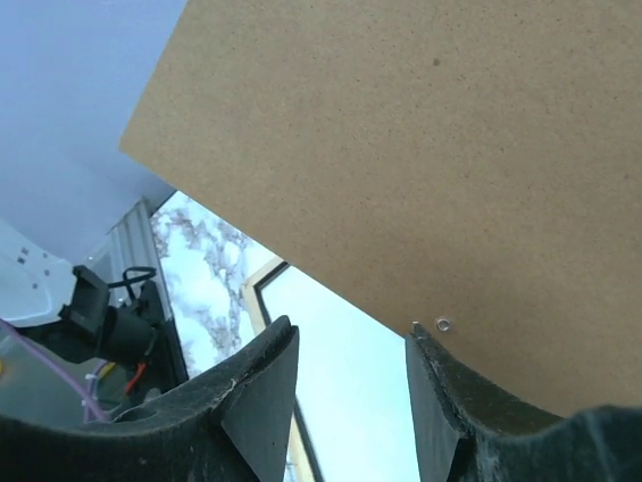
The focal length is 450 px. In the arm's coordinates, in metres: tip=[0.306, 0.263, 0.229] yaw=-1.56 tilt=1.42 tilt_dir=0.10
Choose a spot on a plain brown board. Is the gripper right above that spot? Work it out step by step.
Plain brown board: at (503, 167)
Spot straight below the gripper: (507, 438)
Gap right in the picture ≈ 0.060 m
Gap up in the picture ≈ 0.037 m
Picture right, in the arm's axes = (cos(yaw), sin(yaw)) = (cos(-1.56), sin(-1.56)) = (0.011, -1.000)
Picture up, in the arm's axes = (-sin(yaw), cos(yaw)) = (1.000, 0.011)
Move = gap right × picture right + gap up × picture up = 0.060 × (0.011, -1.000) + 0.037 × (1.000, 0.011) = (0.038, -0.060) m
New position = tip + move = (0.306, 0.263) + (0.038, -0.060) = (0.344, 0.203) m
Length of the move = √(0.038² + (-0.060)²) = 0.071 m
Lined up (within 0.02 m)? 0.071 ≥ 0.02, so no
